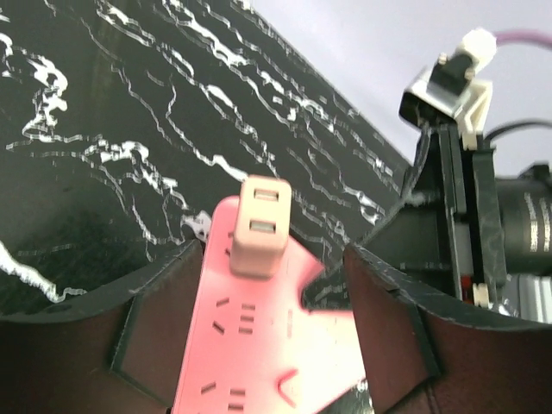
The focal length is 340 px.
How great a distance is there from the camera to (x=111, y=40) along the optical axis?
0.843ft

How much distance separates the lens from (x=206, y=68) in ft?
0.98

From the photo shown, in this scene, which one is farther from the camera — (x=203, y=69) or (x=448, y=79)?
(x=203, y=69)

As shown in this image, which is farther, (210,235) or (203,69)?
(203,69)

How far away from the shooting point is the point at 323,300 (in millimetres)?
186

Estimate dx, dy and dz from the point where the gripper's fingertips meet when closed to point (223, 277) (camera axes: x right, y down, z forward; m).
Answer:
(-0.028, 0.018, 0.038)

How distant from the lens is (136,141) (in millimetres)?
232

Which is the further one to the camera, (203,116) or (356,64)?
(356,64)

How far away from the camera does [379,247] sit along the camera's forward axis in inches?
7.40

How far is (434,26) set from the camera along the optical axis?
365 millimetres

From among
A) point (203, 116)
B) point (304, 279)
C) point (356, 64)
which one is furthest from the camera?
point (356, 64)

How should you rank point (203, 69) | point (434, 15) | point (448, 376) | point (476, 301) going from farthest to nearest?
point (434, 15) > point (203, 69) > point (476, 301) > point (448, 376)

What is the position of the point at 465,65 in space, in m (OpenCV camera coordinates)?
(0.114, -0.087, 0.201)

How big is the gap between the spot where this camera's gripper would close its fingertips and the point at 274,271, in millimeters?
34

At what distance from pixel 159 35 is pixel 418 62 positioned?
29.2 cm

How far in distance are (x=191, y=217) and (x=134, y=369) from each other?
0.15m

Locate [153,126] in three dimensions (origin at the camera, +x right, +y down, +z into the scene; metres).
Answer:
(-0.091, -0.061, 0.244)

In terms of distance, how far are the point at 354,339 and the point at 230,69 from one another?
258 millimetres

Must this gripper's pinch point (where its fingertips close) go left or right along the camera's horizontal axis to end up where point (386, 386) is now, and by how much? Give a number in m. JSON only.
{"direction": "right", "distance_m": 0.033}

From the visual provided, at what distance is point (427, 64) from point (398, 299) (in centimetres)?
39.3

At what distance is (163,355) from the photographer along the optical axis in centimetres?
10.1

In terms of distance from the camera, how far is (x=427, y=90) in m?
0.22

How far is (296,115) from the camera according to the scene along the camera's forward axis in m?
0.34

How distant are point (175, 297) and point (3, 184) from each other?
0.453ft

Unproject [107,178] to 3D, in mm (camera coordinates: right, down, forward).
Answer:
(-107, -20, 210)

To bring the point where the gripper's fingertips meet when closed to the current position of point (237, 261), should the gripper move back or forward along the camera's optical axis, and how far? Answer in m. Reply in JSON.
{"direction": "forward", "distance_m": 0.026}

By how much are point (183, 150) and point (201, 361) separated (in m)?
0.15
